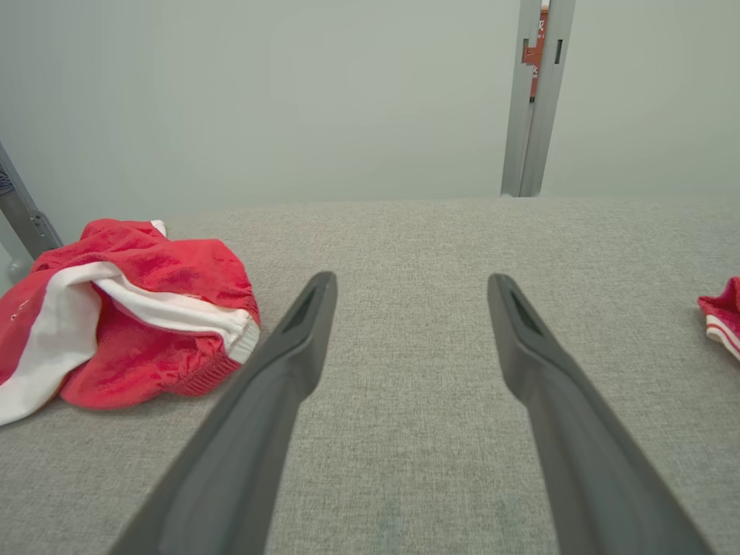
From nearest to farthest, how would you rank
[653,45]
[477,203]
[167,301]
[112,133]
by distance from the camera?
[167,301] < [477,203] < [653,45] < [112,133]

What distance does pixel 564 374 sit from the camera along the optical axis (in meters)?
0.072

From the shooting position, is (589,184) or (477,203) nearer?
(477,203)

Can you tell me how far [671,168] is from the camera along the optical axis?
63.6cm

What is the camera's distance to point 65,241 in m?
0.867

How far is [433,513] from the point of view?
0.160m

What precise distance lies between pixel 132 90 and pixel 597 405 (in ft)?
2.710

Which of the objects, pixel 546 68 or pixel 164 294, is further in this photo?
pixel 546 68

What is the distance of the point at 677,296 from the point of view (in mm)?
240

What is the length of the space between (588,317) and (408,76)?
1.695 feet

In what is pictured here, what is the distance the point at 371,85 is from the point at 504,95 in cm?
22.2

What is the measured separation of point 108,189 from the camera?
0.779m

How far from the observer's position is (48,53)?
24.90 inches

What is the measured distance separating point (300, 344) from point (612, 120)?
2.408 ft

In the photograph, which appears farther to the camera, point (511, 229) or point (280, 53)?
point (280, 53)

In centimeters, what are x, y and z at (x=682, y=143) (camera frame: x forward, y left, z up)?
(60.9, -55.7, 23.9)

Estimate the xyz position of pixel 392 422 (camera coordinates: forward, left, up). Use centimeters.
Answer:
(19.4, -1.2, -7.4)

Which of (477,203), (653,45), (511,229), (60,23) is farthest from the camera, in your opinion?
(60,23)

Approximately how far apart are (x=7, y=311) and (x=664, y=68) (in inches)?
34.25

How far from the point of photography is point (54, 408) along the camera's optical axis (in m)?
0.227

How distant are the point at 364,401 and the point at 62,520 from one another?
149 mm

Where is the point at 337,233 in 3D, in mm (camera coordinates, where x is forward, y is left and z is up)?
(355, 30, 41)

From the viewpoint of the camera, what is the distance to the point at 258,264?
325 millimetres
